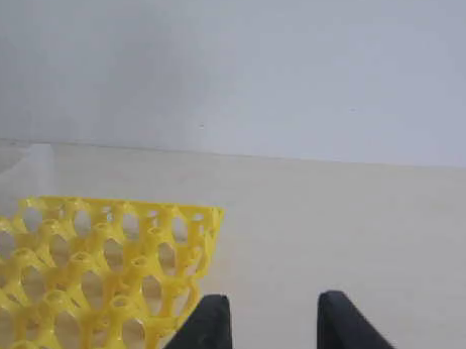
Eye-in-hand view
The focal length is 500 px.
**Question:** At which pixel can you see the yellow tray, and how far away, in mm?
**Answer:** (97, 271), 396 mm

